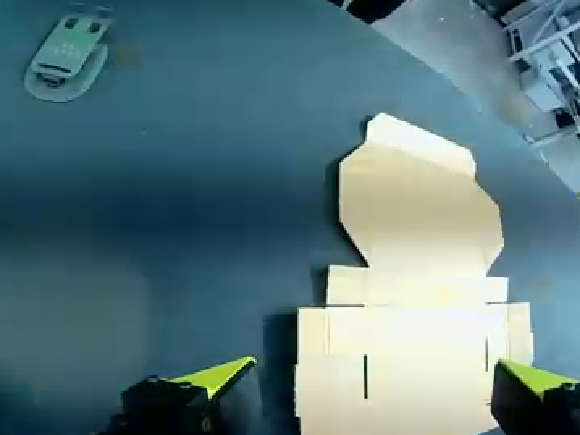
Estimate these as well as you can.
<question>What distance separates the box near 416,301 from point 196,128? Report lengths in millimeters.</question>
<answer>276 mm</answer>
<question>Which of these is closer to the viewer: point 579,47 or the box near 416,301?</question>
<answer>the box near 416,301</answer>
<question>distance camera point 176,264
Report lengths in millimeters.</question>
<answer>259 mm</answer>
<question>Could you work out the distance between point 100,230 and point 377,382? Report lengths in millimeters.</question>
<answer>280 mm</answer>
<question>Out of point 100,230 and point 218,223, which one is the farther away?</question>
<answer>point 218,223</answer>
